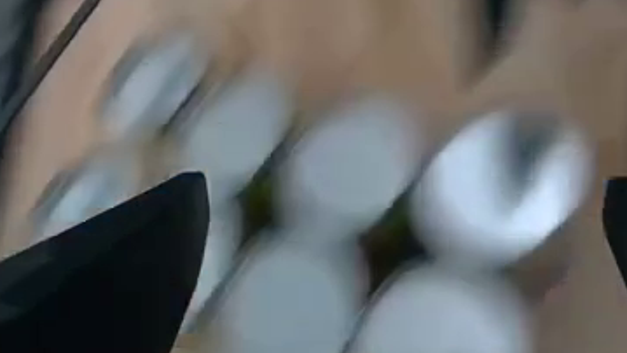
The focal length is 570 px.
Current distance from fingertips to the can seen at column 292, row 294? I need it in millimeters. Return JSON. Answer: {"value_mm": 154}
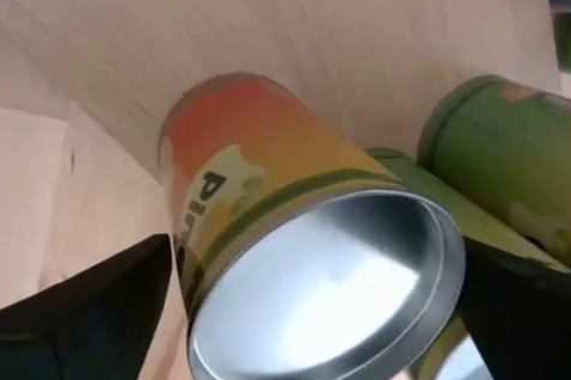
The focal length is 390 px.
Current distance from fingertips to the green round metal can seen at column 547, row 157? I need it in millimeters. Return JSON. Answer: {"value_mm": 103}
